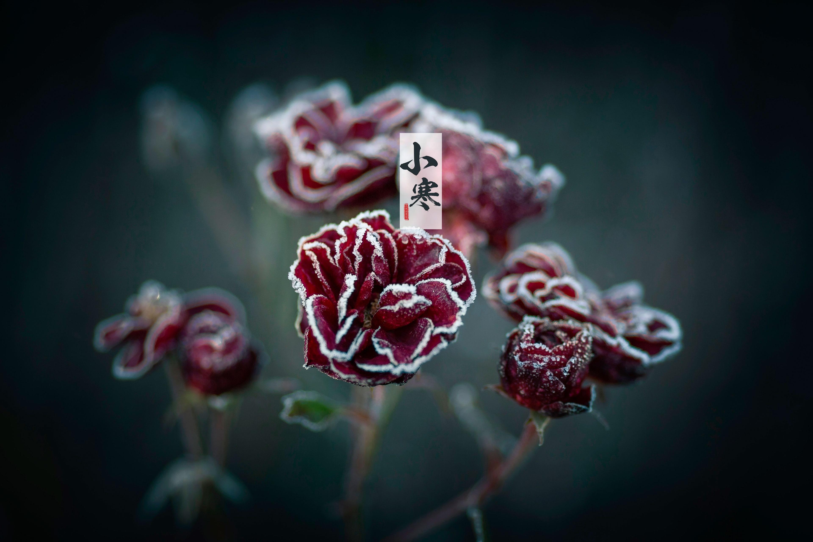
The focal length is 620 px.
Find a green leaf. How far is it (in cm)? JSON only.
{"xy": [310, 409], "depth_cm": 18.6}
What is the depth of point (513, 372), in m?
0.165
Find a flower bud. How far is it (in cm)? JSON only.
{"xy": [548, 366], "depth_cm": 15.9}
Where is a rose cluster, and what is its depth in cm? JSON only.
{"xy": [367, 158], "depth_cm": 18.6}
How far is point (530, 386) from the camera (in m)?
0.163
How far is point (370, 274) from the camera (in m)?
0.153
